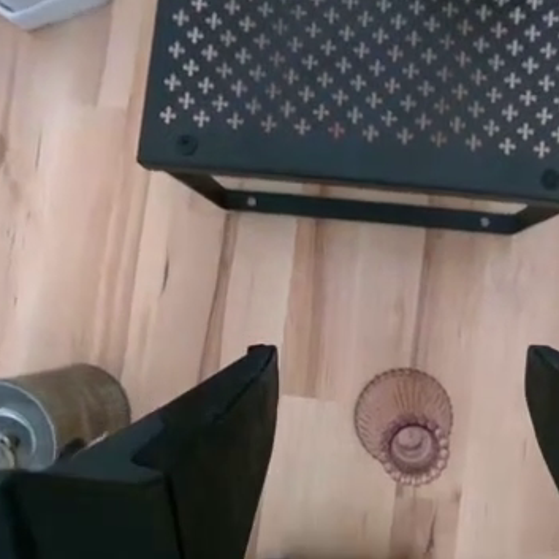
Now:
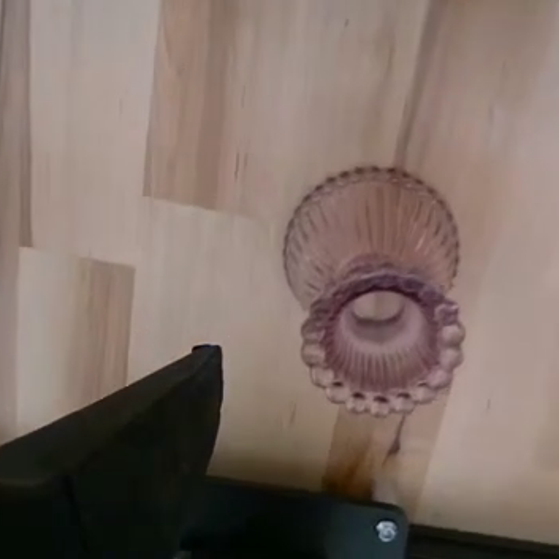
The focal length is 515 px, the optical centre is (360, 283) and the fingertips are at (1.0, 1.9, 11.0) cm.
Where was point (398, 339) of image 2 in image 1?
[421, 454]
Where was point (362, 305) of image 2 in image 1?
[403, 436]
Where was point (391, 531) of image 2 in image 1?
out of view
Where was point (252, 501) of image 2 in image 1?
out of view
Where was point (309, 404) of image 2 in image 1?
[375, 513]
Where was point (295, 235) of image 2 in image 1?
[361, 407]
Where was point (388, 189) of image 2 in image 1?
[409, 379]
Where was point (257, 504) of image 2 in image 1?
out of view
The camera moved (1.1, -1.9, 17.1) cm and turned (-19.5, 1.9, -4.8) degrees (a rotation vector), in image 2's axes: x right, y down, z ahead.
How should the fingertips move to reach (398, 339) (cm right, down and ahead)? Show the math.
In image 1: (421, 454)
Lens distortion: small
With the camera's turn undone = (421, 454) rotated by (19.5, -1.9, 4.8) degrees = (394, 276)
Shift in y = 276 - 339 = -63 px
Pixels from centre = 276 - 283 = -7 px
Depth = (focal length * move down - pixels from centre * move ahead) / shift = (515 * (-1.9) - (-7) * 17.1) / (-63) = (-978.5 - (-119.7)) / (-63) = -858.8 / (-63) = 13.6 cm
Right of the camera = (x - centre x) * depth / focal length = (398 - 360) * 13.6 / 515 = 1.0 cm
Down from the camera = (y - centre y) * depth / focal length = (339 - 283) * 13.6 / 515 = 1.5 cm
From the fingertips = (right, down, depth) - fingertips = (1.0, 1.5, 13.6) - (1.0, 1.9, 11.0) = (0.0, -0.4, 2.6) cm
Between the fingers? no
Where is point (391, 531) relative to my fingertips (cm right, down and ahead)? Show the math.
In image 1: out of view, so can't triangulate
Estimated depth ≈ 21.4 cm
Right of the camera = (x - centre x) * depth / focal length = (391 - 360) * 21.4 / 515 = 1.3 cm
Down from the camera = (y - centre y) * depth / focal length = (531 - 283) * 21.4 / 515 = 10.3 cm
From the fingertips = (right, down, depth) - fingertips = (1.3, 10.3, 21.4) - (1.0, 1.9, 11.0) = (0.3, 8.4, 10.4) cm
Between the fingers? no
